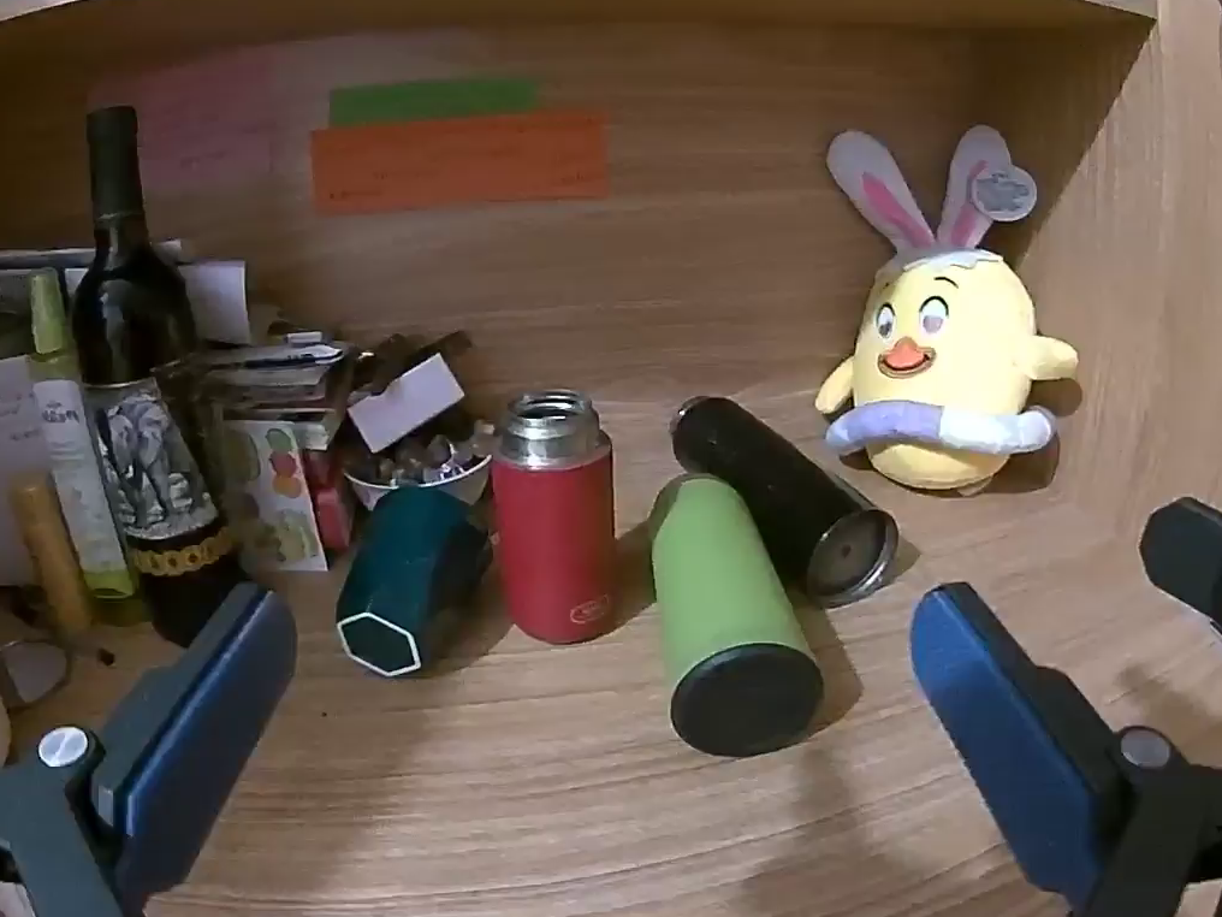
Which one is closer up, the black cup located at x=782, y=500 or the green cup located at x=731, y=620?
green cup
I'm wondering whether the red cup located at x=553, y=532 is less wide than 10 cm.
Yes
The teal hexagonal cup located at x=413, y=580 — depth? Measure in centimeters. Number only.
34.2
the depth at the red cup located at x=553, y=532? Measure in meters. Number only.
0.349
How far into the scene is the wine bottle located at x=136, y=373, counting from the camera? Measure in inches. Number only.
12.1
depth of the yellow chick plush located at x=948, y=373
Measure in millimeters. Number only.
457
